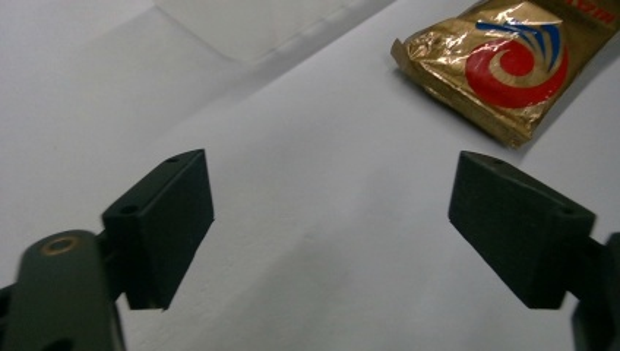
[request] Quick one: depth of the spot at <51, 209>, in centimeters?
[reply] 16.2
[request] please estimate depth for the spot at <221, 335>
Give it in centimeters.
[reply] 12.7
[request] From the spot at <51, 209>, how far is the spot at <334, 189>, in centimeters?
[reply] 14.6
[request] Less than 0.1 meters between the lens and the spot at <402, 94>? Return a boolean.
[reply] false
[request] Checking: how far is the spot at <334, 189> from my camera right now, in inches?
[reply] 6.4
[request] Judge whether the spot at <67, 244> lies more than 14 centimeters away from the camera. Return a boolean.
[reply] false
